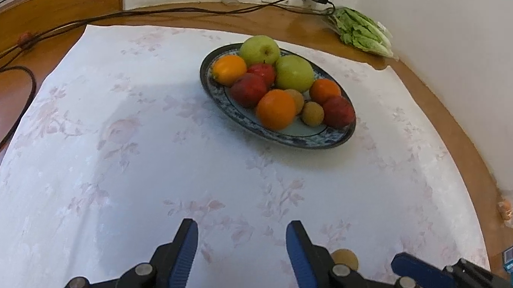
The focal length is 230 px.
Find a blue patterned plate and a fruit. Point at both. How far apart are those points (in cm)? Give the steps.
Blue patterned plate: pixel (297, 135), depth ≈ 21.3 cm
Fruit: pixel (276, 109), depth ≈ 18.7 cm
Difference across the image ≈ 2.9 cm
Depth difference = 21.3 - 18.7 = 2.6 cm
Distance = √(difference across the image² + depth difference²) = √(2.9² + 2.6²) = 3.9 cm
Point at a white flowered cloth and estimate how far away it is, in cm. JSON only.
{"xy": [122, 148], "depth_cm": 16.7}
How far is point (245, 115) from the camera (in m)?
0.210
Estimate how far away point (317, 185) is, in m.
0.194
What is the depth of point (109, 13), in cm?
30.9
